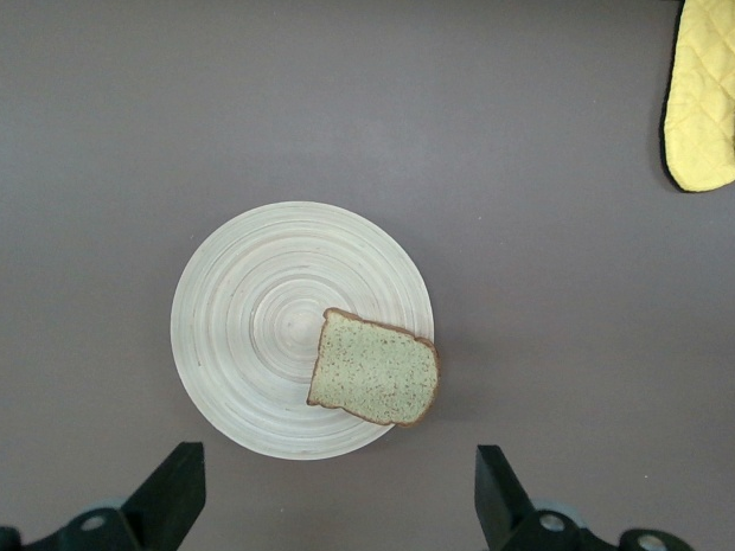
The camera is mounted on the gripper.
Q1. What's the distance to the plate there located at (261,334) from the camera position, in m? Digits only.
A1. 0.550

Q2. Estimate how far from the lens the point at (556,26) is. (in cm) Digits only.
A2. 51.8

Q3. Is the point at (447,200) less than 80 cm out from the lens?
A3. yep

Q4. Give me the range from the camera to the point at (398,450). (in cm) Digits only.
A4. 56.8

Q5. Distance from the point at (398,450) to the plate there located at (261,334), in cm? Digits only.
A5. 22.3

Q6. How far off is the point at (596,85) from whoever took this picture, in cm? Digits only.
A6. 52.2

